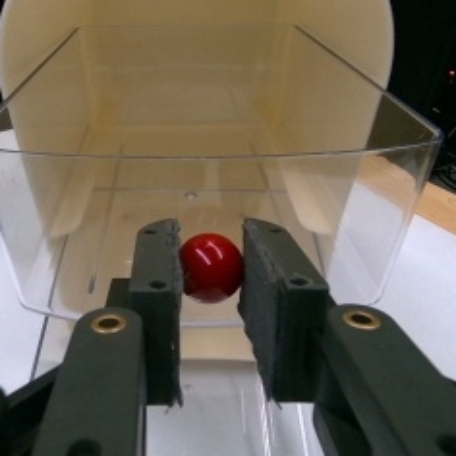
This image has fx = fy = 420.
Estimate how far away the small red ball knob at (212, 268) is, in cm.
10.8
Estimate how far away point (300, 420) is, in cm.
22.6
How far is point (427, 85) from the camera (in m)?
1.648
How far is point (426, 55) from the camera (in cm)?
159.9
